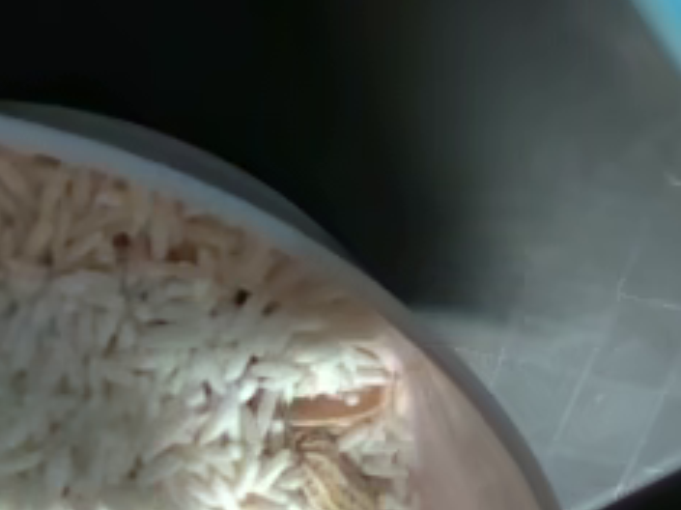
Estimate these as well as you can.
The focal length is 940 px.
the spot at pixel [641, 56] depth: 11 cm.
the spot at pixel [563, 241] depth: 12 cm.
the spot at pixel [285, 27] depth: 11 cm.
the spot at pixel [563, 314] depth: 12 cm.
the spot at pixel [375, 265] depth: 12 cm.
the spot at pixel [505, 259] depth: 12 cm.
